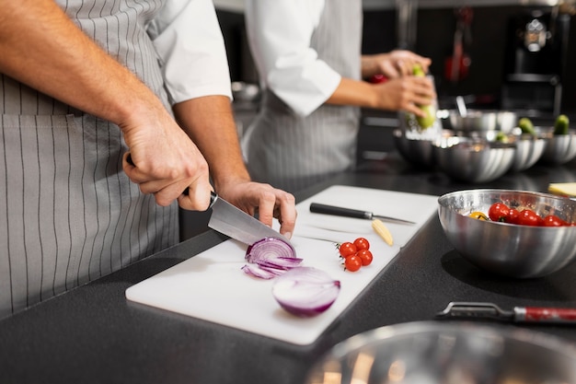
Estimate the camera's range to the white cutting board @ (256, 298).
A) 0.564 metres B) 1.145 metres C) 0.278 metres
B)
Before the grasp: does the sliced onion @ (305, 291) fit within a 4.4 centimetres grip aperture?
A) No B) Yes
A)
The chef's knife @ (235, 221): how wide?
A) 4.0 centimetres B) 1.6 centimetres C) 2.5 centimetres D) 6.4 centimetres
A)
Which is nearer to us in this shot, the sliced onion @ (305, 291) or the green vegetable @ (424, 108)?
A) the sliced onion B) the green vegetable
A)
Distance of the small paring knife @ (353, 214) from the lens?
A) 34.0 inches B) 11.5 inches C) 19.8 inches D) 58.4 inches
D)
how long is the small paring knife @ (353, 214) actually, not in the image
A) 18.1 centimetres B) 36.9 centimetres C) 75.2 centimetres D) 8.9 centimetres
A)
